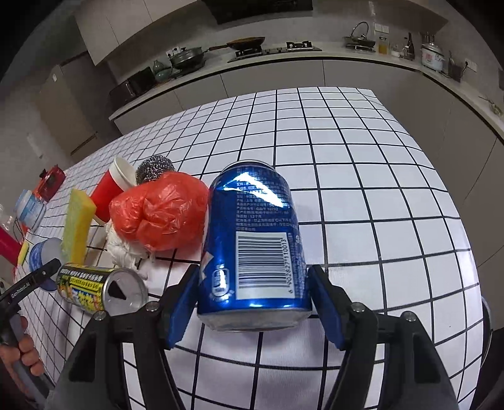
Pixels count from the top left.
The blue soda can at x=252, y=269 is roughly 0.054m across.
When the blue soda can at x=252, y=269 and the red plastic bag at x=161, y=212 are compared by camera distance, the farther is the red plastic bag.
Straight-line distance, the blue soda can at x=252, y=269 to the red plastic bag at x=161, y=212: 0.094m.
